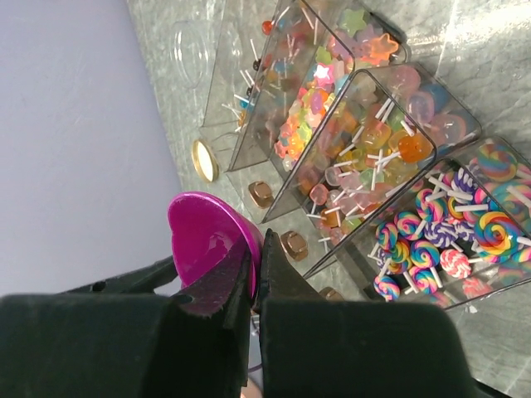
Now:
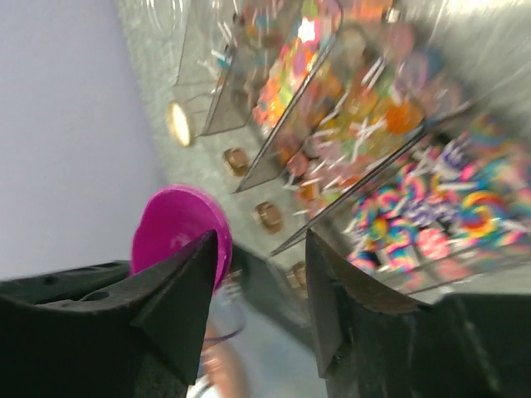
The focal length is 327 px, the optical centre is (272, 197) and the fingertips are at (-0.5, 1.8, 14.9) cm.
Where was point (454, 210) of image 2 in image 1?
[471, 230]
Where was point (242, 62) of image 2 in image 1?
[264, 103]
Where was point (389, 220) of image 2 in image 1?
[411, 242]
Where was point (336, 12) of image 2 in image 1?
[348, 60]
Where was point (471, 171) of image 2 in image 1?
[483, 193]
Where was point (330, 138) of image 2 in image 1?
[349, 168]
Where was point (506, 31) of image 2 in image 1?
[503, 65]
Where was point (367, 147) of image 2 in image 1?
[385, 175]
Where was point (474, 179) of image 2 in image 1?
[486, 200]
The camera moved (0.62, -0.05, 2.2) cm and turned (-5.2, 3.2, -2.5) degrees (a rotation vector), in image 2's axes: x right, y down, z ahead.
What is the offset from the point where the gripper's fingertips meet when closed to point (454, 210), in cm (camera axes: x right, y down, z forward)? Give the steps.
In image 1: (471, 230)
Lens distortion: small
Corrected for the turn = (471, 230) rotated by (5.2, -3.2, 2.5) degrees = (445, 208)
Shift in x = 445 - 454 = -9 px, too small to triangulate
Estimated depth: about 19.7 cm
Right of the camera = (x - centre x) * depth / focal length = (454 - 272) * 19.7 / 327 = 11.0 cm
Down from the camera = (y - centre y) * depth / focal length = (210 - 197) * 19.7 / 327 = 0.8 cm
From the fingertips = (right, down, depth) - fingertips = (11.0, 0.8, 19.7) - (-0.5, 1.8, 14.9) = (11.5, -1.0, 4.8) cm
Between the fingers? no
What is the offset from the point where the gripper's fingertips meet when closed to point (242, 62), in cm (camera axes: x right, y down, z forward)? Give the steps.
In image 1: (264, 103)
Lens distortion: small
Corrected for the turn = (264, 103) rotated by (5.2, -3.2, 2.5) degrees = (250, 69)
Shift in x = 250 - 242 = 8 px, too small to triangulate
Estimated depth: about 35.8 cm
Right of the camera = (x - centre x) * depth / focal length = (242 - 272) * 35.8 / 327 = -3.3 cm
Down from the camera = (y - centre y) * depth / focal length = (62 - 197) * 35.8 / 327 = -14.8 cm
From the fingertips = (right, down, depth) - fingertips = (-3.3, -14.8, 35.8) - (-0.5, 1.8, 14.9) = (-2.8, -16.6, 20.9) cm
Between the fingers? no
